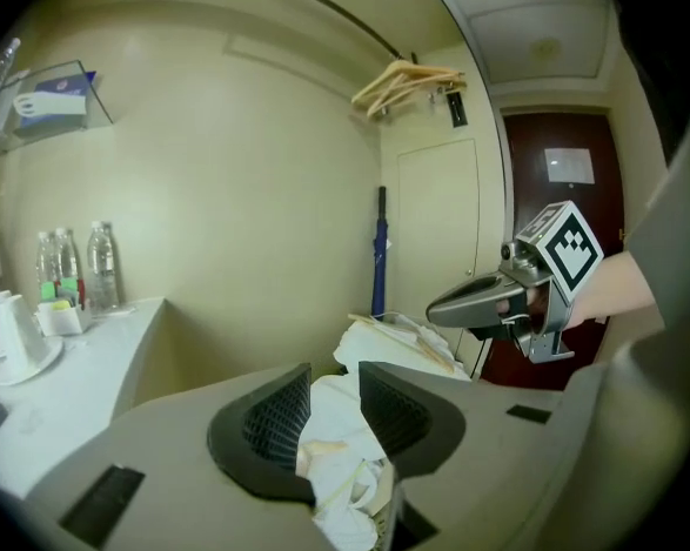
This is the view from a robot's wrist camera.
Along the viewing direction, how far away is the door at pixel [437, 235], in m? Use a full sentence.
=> The door at pixel [437, 235] is at a depth of 0.722 meters.
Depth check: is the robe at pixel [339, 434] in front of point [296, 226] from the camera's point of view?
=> yes
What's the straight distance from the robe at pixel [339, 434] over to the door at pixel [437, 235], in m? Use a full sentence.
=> The 3D distance between the robe at pixel [339, 434] and the door at pixel [437, 235] comes to 0.816 meters.
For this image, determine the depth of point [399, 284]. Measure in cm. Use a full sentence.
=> From the viewpoint of this photo, point [399, 284] is 89.1 centimeters away.
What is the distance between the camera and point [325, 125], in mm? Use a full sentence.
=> Measured from the camera, point [325, 125] is 590 millimeters away.
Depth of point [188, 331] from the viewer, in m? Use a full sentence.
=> The distance from the camera to point [188, 331] is 0.395 meters.
